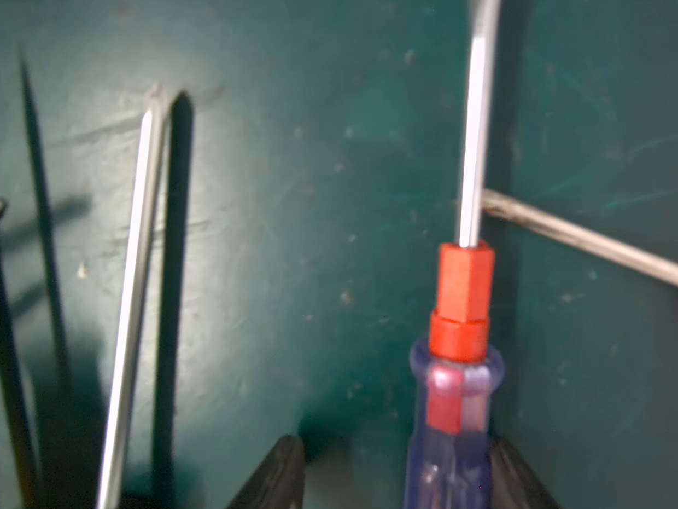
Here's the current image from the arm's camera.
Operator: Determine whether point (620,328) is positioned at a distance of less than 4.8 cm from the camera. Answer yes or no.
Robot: No.
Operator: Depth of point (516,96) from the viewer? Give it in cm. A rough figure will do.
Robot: 8 cm.
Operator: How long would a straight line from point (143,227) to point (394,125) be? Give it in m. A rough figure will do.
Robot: 0.07 m.
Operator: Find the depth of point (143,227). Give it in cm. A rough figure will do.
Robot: 9 cm.
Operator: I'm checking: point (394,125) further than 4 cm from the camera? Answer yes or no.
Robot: Yes.
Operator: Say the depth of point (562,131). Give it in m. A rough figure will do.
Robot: 0.08 m.
